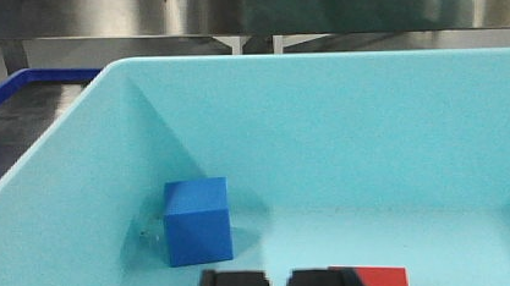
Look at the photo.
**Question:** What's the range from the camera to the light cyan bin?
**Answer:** 23.8 centimeters.

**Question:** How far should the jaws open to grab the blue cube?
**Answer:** 3.4 centimeters.

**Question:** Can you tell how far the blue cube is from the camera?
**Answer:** 31.7 centimeters.

